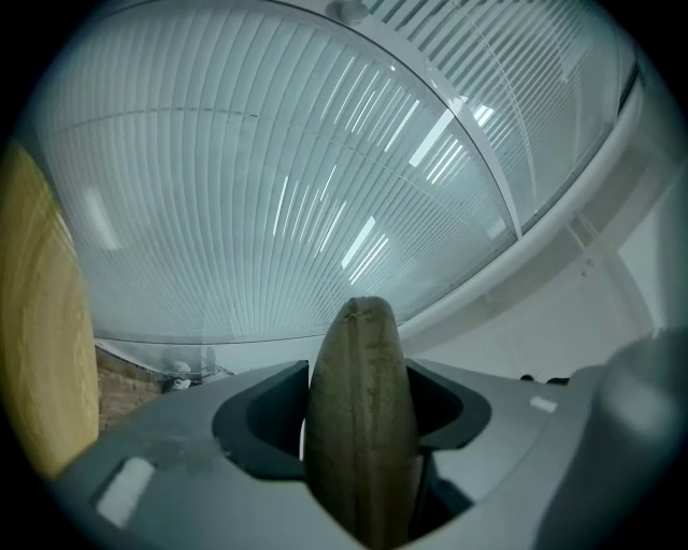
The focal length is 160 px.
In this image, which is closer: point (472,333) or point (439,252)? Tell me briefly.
Of point (472,333) and point (439,252), the camera is closer to point (439,252).
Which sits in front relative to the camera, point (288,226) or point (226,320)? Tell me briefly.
In the depth comparison of point (288,226) and point (226,320), the closer one is point (288,226).
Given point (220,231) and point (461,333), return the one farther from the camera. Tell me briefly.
Comparing how far point (220,231) and point (461,333) are from the camera, the farther is point (461,333).
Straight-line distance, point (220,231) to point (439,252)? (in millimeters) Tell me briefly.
In the real scene, point (220,231) and point (439,252) are separated by 682 millimeters, point to point.
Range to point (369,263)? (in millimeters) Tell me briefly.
Point (369,263) lies at roughly 505 millimeters from the camera.
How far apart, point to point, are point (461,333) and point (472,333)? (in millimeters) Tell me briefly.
Taking depth into account, point (461,333) and point (472,333) are 144 millimeters apart.
